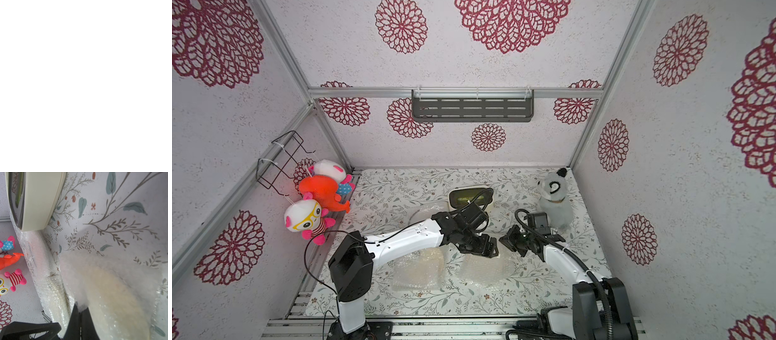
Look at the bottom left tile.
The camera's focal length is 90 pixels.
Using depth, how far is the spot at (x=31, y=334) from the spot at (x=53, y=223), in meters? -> 0.228 meters
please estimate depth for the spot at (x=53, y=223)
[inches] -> 10.0 inches
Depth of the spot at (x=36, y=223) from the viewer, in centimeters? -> 22.9 centimeters
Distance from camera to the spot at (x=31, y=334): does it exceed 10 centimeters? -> Yes
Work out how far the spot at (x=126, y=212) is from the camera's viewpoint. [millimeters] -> 119 millimeters
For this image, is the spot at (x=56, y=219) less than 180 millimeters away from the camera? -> No
